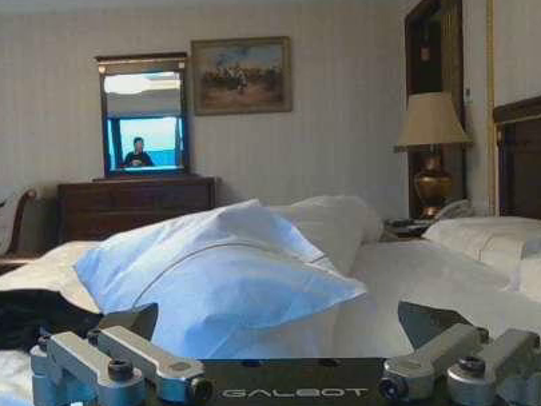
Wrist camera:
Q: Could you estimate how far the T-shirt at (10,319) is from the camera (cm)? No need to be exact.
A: Roughly 103 cm.
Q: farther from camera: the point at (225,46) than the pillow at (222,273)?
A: yep
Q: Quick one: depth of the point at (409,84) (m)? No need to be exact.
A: Approximately 4.16 m.
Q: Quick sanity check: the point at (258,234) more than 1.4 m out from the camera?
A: nope
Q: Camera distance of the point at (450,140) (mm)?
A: 2882 mm or so.
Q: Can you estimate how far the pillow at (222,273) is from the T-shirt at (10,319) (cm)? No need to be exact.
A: About 52 cm apart.
